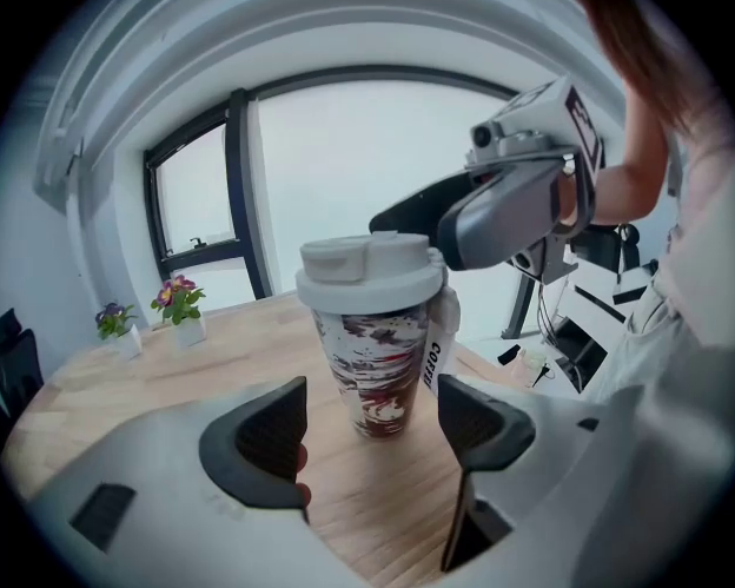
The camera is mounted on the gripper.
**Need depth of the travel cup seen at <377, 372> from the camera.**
0.099 metres

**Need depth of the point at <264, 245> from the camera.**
0.934 metres

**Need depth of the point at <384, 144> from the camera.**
0.729 metres

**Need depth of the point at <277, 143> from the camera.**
0.712 metres

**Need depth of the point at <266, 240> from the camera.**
0.929 metres

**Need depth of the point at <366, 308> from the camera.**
0.075 metres

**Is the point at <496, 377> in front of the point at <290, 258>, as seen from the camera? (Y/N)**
Y

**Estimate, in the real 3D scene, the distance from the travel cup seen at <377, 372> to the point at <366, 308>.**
0.047 metres

